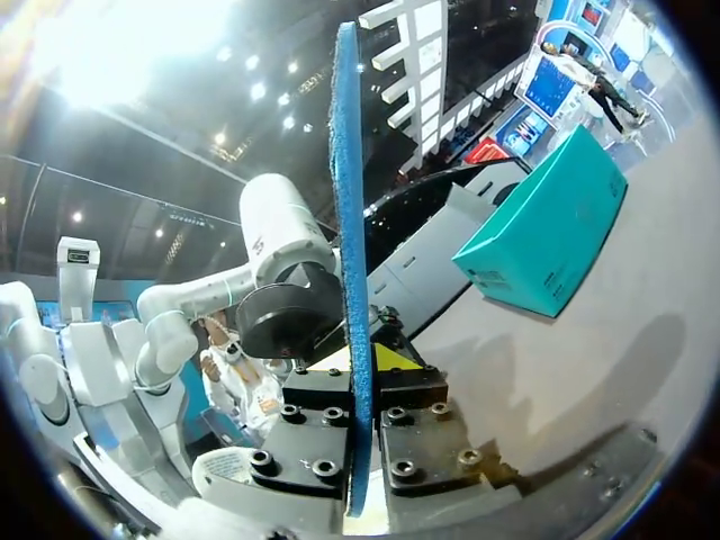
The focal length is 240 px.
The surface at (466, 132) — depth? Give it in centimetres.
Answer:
581.6 cm.
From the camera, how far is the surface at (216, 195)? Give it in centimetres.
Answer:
396.8 cm.
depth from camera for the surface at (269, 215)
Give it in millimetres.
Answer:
260 mm.
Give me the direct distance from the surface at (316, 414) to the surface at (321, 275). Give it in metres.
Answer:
0.169 m.
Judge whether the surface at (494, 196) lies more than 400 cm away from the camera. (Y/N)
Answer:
N.
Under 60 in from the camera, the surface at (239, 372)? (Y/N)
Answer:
Y.
